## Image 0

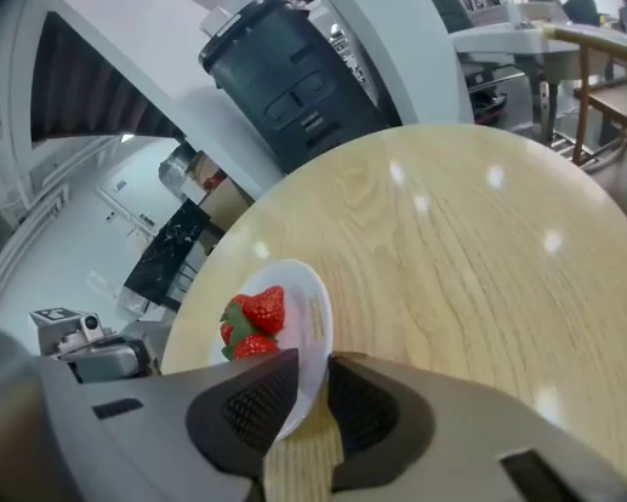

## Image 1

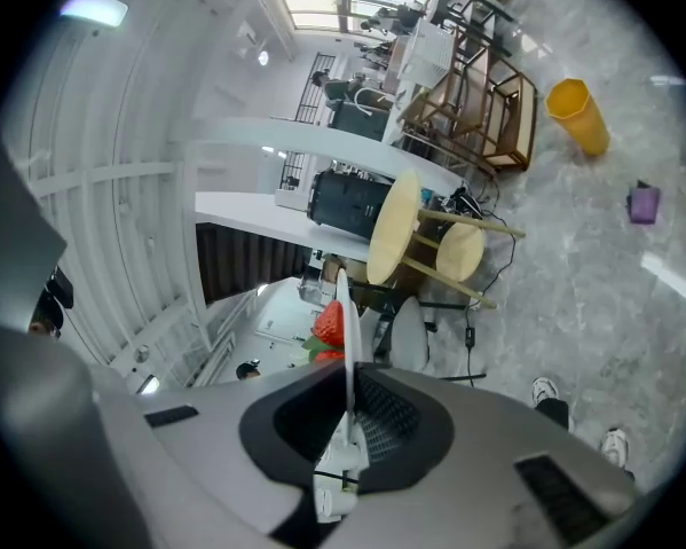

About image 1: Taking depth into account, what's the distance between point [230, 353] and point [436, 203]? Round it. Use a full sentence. distance from point [230, 353] to point [436, 203] is roughly 150in
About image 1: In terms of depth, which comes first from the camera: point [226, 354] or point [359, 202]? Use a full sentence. Between point [226, 354] and point [359, 202], the lens is nearest to point [359, 202].
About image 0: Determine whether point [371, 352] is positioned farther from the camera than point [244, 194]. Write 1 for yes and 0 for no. 0
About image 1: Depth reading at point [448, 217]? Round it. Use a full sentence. Measured from the camera, point [448, 217] is 17in away.
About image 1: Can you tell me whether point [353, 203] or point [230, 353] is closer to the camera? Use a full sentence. Between point [353, 203] and point [230, 353], the one that comes first in depth is point [353, 203].
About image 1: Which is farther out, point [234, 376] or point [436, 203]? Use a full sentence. Between point [234, 376] and point [436, 203], the greater distance from the camera belongs to point [234, 376].
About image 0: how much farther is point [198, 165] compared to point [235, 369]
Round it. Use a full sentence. The distance from the camera to point [198, 165] exceeds that to point [235, 369] by 44in.
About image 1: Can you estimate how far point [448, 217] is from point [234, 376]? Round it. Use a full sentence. In the real scene, point [234, 376] and point [448, 217] are separated by 144in, point to point.
